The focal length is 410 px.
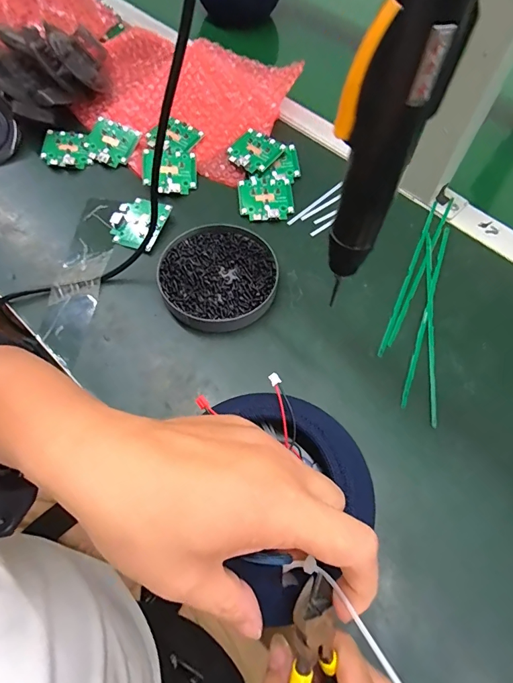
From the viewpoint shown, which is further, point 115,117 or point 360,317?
point 115,117

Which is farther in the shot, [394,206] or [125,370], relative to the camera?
[394,206]

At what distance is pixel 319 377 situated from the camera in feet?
1.173

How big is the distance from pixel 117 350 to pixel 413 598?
306 mm

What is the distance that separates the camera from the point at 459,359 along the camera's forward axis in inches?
14.56

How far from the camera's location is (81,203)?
45.5cm

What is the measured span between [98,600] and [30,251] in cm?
33.8

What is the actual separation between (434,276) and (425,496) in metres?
0.217

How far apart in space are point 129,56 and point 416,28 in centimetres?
55.1

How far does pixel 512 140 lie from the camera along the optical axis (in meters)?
0.761

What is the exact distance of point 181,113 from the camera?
0.504 metres

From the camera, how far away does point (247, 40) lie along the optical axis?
2.184 feet

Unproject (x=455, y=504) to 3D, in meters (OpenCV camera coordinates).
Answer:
(0.153, 0.126, 0.314)

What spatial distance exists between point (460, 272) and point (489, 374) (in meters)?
0.117

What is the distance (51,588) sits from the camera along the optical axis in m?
0.319

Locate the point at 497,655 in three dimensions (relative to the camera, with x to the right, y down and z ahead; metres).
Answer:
(0.162, 0.211, 0.274)

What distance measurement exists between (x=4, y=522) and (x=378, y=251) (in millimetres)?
386

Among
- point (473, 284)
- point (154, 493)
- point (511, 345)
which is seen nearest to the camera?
point (154, 493)

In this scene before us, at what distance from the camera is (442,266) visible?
422mm

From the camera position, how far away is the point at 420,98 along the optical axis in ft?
0.606

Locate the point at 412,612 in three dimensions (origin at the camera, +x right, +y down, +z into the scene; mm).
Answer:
(108, 187, 281)

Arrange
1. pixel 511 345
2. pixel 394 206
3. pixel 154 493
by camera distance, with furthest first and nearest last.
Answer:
pixel 394 206 → pixel 511 345 → pixel 154 493

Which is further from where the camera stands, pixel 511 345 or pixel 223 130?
pixel 223 130
